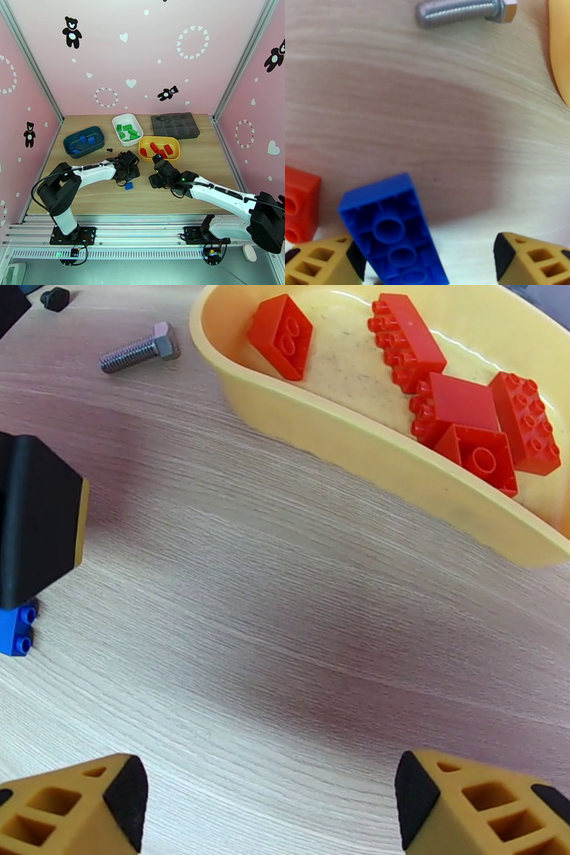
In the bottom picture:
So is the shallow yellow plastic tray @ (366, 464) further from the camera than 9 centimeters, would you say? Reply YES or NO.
YES

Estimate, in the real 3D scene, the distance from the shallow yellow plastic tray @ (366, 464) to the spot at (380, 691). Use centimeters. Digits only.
10.6

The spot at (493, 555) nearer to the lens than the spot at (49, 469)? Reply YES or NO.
NO

